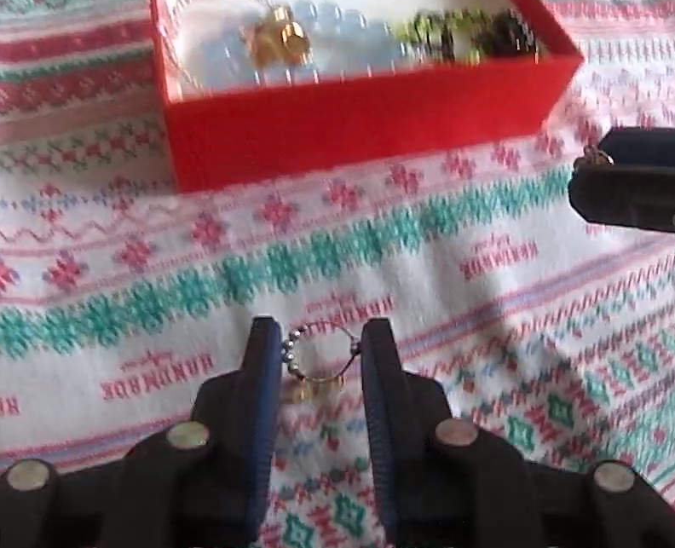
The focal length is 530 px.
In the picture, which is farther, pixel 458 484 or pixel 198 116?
pixel 198 116

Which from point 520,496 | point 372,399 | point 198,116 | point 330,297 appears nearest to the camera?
point 520,496

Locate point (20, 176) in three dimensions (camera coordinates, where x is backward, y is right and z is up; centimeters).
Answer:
(-18.5, -13.0, 3.7)

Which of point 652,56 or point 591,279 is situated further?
point 652,56

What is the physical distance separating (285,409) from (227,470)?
0.098 metres

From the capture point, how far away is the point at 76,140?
205mm

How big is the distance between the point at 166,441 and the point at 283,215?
5.35 inches

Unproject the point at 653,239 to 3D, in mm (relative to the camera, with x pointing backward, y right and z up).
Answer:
(-232, 160, 13)

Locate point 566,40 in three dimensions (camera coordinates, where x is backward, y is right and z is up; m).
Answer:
(-0.204, 0.105, 0.102)

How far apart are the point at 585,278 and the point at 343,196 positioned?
0.370ft

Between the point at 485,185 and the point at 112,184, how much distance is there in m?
0.160

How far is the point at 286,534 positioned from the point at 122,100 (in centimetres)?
19.4

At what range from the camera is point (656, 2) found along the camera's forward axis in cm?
33.5

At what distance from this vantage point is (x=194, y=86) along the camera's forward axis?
17.5cm

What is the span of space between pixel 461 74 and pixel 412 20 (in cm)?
5.6

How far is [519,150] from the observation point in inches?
9.53

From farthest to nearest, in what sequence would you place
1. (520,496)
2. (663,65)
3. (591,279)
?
(663,65), (591,279), (520,496)

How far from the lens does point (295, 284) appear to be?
19.3 centimetres

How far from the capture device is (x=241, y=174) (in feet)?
0.669

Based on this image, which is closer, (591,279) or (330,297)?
(330,297)

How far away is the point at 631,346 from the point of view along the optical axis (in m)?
0.199

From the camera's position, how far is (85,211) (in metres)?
0.191

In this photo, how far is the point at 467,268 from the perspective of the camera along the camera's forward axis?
205 millimetres
